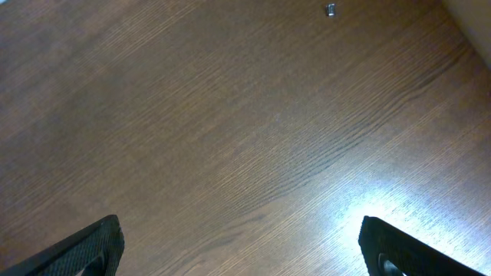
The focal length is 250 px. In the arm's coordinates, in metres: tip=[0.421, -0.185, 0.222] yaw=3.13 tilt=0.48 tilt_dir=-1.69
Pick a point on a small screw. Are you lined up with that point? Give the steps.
Small screw: at (330, 14)
Where the gripper would land: (234, 172)
Gap right in the picture ≈ 0.127 m
Gap up in the picture ≈ 0.210 m
Picture right, in the arm's axes = (cos(yaw), sin(yaw)) = (cos(3.13), sin(3.13)) = (-1.000, 0.012)
Picture up, in the arm's axes = (-sin(yaw), cos(yaw)) = (-0.012, -1.000)
Move = gap right * picture right + gap up * picture up = 0.127 * (-1.000, 0.012) + 0.210 * (-0.012, -1.000) = (-0.130, -0.208) m
Target = tip + move = (0.421, -0.185) + (-0.130, -0.208) = (0.291, -0.393) m
Length of the move = sqrt((-0.130)^2 + (-0.208)^2) = 0.245 m
Lined up (within 0.02 m)? 0.245 >= 0.02, so no
